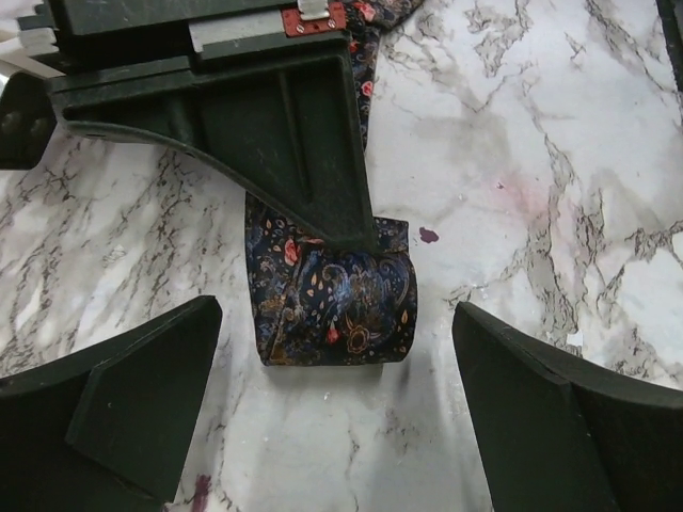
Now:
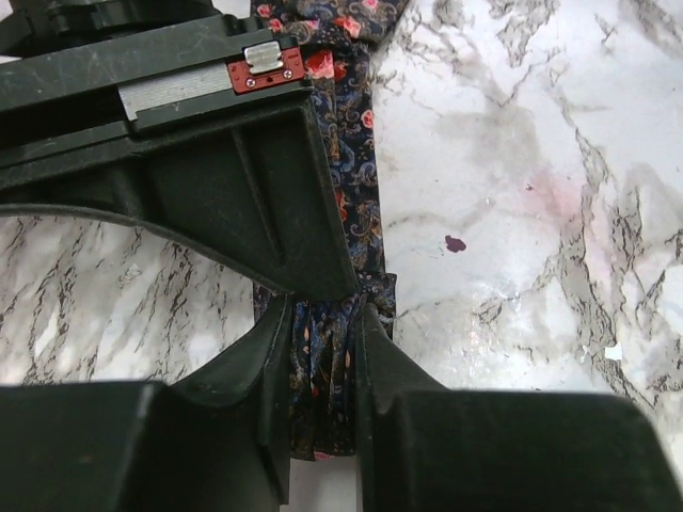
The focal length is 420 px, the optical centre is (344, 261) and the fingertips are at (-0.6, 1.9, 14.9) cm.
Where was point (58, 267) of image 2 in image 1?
[44, 246]
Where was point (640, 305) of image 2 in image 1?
[601, 296]
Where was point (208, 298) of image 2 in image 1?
[189, 278]
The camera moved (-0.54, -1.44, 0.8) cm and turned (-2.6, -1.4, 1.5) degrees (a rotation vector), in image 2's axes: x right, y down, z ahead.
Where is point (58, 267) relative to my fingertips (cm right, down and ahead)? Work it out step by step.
Match in image 1: (44, 246)
Lens distortion: small
Corrected for the turn = (44, 246) rotated by (2.6, 1.4, -1.5) degrees = (58, 235)
Shift in y = 235 - 267 = -32 px
Pixels from centre = 235 - 261 = -26 px
Depth = (focal length * move down - pixels from centre * move ahead) / shift = (420 * (-1.44) - (-26) * 0.8) / (-32) = (-604.8 - (-20.8)) / (-32) = -584 / (-32) = 18.2 cm
Right of the camera ≈ -12.6 cm
Down from the camera ≈ 0.3 cm
From the fingertips = (right, down, depth) - fingertips = (-12.6, 0.3, 18.2) - (-0.6, 1.9, 14.9) = (-12.0, -1.6, 3.3) cm
Would closing now pinch that exact spot? no
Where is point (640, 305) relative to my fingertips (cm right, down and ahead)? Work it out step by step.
Match in image 1: (601, 296)
Lens distortion: small
Corrected for the turn = (601, 296) rotated by (2.6, 1.4, -1.5) degrees = (615, 270)
Shift in y = 270 - 305 = -35 px
Pixels from centre = 270 - 261 = 9 px
Depth = (focal length * move down - pixels from centre * move ahead) / shift = (420 * (-1.44) - 9 * 0.8) / (-35) = (-604.8 - 7.2) / (-35) = -612 / (-35) = 17.5 cm
Right of the camera ≈ 12.5 cm
Down from the camera ≈ 1.9 cm
From the fingertips = (right, down, depth) - fingertips = (12.5, 1.9, 17.5) - (-0.6, 1.9, 14.9) = (13.1, 0.0, 2.6) cm
Would closing now pinch that exact spot? no
